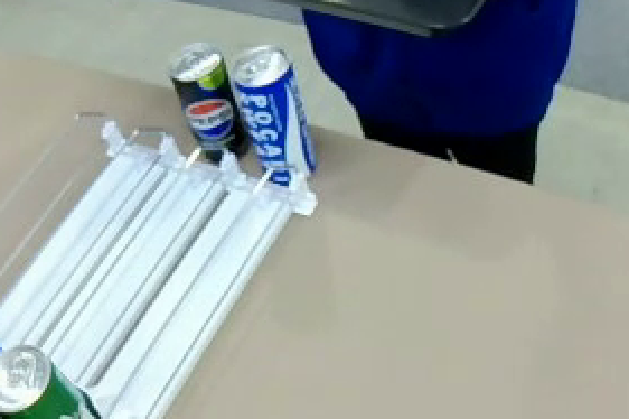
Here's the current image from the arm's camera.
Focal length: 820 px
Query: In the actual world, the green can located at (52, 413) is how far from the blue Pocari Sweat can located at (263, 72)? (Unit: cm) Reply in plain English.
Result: About 32.7 centimetres apart.
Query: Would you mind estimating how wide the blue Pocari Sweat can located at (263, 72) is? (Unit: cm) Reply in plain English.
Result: I'd put it at 5.3 centimetres.
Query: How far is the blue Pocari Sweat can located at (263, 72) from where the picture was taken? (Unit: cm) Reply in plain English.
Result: About 67.5 centimetres from the camera.
